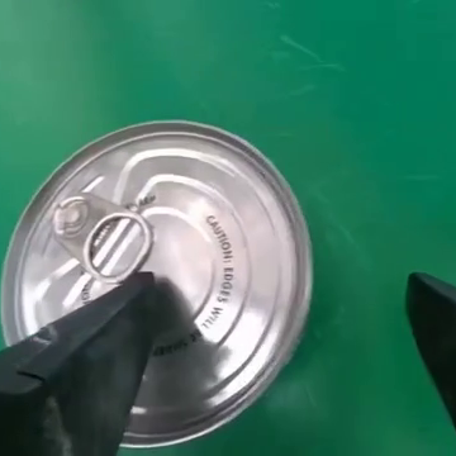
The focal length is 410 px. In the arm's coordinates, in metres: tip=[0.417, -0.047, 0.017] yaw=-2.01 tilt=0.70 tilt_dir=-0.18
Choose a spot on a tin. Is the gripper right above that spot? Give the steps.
Tin: at (217, 234)
Spot straight below the gripper: (292, 296)
Error right in the picture ~ -0.018 m
Error up in the picture ~ 0.016 m
Picture right, in the arm's axes = (cos(yaw), sin(yaw)) = (cos(-2.01), sin(-2.01)) = (-0.425, -0.905)
Picture up, in the arm's axes = (-sin(yaw), cos(yaw)) = (0.905, -0.425)
Move = error right * picture right + error up * picture up = -0.018 * (-0.425, -0.905) + 0.016 * (0.905, -0.425) = (0.022, 0.009) m
Target = tip + move = (0.417, -0.047) + (0.022, 0.009) = (0.439, -0.038) m
Length of the move = sqrt(0.022**2 + 0.009**2) = 0.024 m
Lined up (within 0.02 m)? 0.024 >= 0.02, so no
